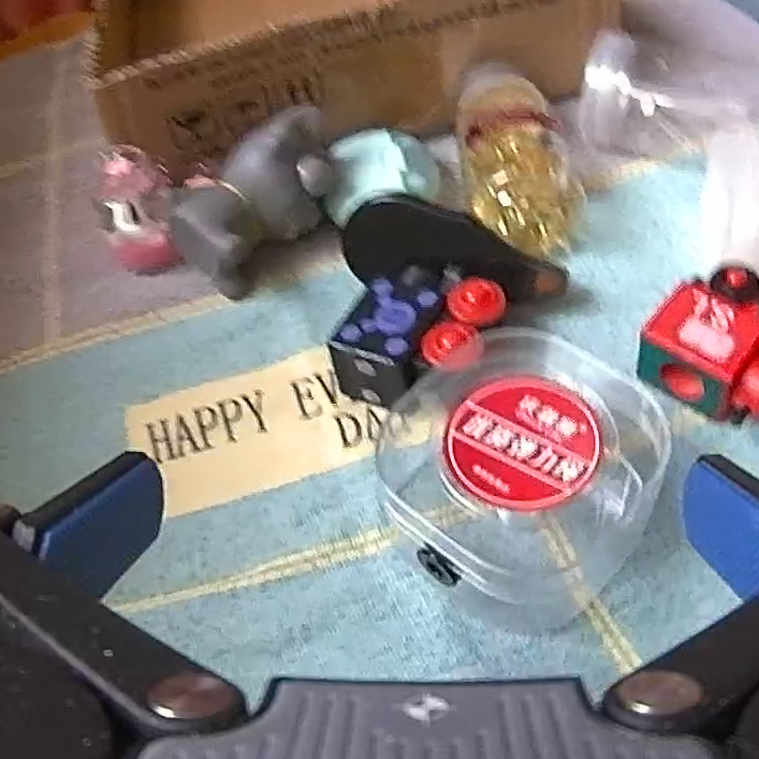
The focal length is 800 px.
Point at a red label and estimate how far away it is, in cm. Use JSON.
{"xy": [526, 464], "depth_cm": 20.4}
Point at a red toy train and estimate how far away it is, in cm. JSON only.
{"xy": [730, 340], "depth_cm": 24.2}
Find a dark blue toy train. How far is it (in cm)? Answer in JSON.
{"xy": [408, 330], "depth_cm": 25.8}
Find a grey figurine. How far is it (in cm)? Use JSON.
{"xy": [242, 206], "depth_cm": 30.0}
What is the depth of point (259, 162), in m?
0.300
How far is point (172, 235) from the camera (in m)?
0.305
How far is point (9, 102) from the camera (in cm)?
44.5
